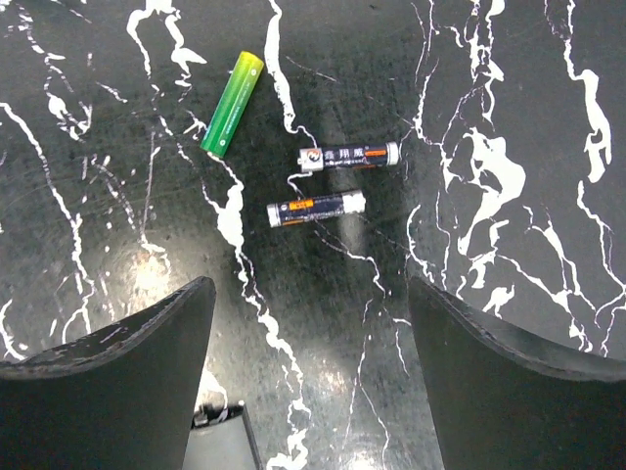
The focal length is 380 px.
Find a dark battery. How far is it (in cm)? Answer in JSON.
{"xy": [385, 154], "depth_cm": 16.4}
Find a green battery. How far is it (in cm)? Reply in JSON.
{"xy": [248, 66], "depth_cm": 15.4}
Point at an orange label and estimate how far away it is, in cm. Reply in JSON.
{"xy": [298, 205], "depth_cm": 16.5}
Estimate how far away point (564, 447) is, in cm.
6.1
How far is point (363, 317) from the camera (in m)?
0.186
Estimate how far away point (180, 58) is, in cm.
15.9
